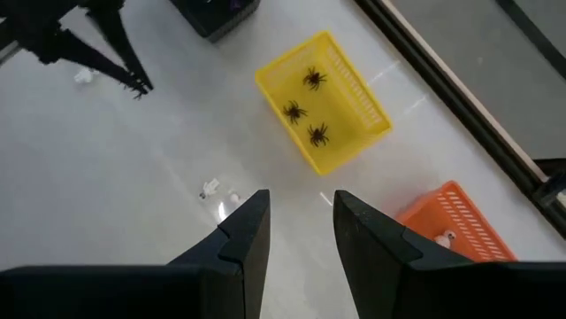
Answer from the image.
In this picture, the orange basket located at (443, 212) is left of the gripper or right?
The orange basket located at (443, 212)? right.
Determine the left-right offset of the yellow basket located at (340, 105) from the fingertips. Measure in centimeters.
Roughly 7.3 centimeters to the right.
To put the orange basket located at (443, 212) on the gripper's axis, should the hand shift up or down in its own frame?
Go down.
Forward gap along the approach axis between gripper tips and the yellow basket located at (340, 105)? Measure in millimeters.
About 311 millimeters, forward only.
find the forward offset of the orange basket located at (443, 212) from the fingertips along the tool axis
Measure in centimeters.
Something like 24.9 centimeters.
